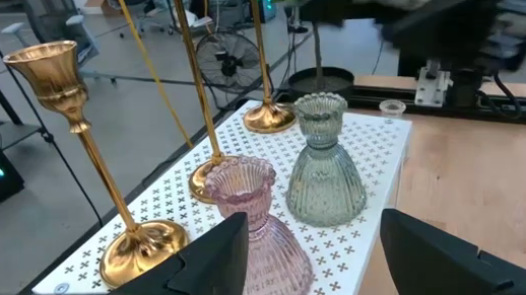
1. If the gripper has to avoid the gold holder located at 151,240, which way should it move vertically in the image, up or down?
Up.
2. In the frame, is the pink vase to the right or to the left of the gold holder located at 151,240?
Right.
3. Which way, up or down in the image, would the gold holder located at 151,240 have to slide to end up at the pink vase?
Up.
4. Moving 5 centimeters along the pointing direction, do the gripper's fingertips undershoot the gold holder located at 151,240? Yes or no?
Yes.
